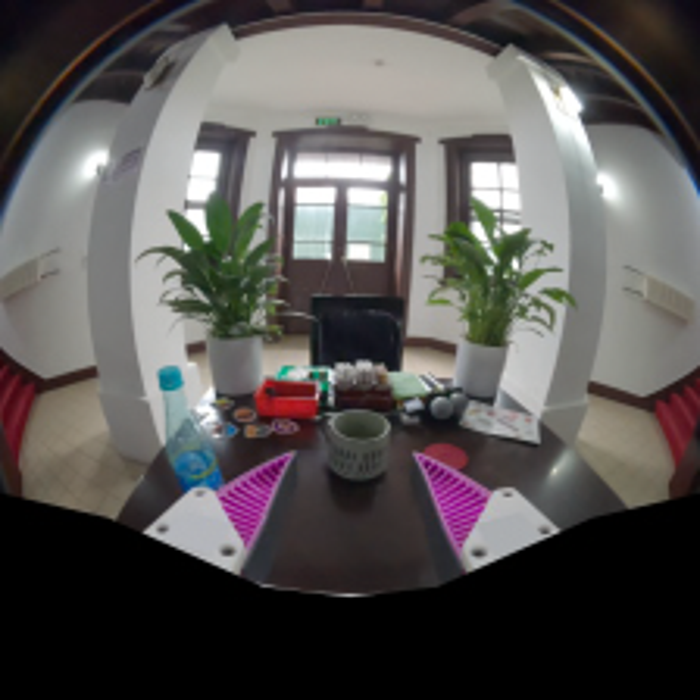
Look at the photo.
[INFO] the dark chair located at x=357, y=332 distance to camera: 1.13 m
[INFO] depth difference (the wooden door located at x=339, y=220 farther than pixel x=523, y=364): 2.12 m
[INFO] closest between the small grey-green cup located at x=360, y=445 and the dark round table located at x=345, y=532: the dark round table
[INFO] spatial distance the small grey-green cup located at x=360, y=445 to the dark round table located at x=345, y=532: 0.13 m
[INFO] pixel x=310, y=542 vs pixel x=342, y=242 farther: pixel x=342, y=242
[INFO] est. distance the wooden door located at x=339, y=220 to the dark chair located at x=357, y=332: 2.83 m
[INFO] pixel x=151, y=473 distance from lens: 0.36 m
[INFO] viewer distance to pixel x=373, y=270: 3.66 m
